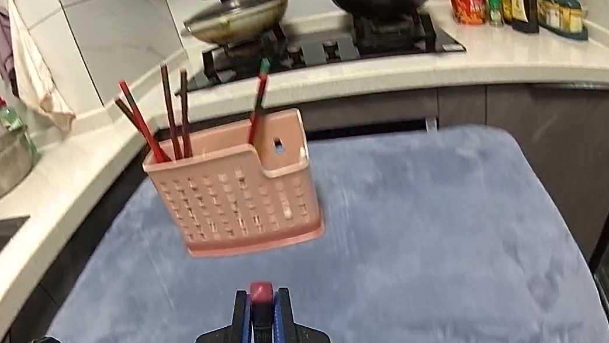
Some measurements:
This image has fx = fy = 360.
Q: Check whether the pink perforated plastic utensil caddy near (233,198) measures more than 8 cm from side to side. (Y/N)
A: Y
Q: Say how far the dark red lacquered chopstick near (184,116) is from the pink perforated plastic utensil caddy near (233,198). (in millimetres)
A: Approx. 119 mm
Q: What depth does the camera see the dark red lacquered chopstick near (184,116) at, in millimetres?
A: Approx. 428 mm
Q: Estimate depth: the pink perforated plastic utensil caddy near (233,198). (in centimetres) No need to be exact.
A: Approx. 42 cm
